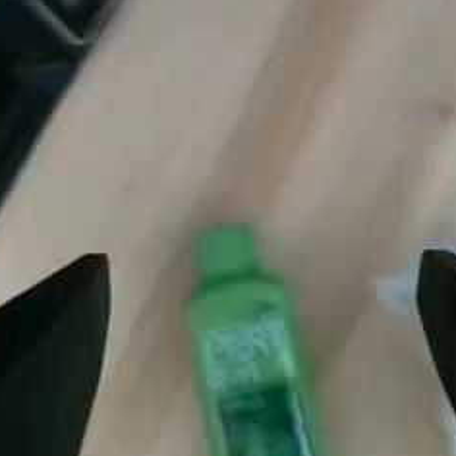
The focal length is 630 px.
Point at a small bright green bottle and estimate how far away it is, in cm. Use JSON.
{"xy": [252, 406], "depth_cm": 19.3}
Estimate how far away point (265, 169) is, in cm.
23.2
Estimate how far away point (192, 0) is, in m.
0.250
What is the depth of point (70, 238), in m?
0.238
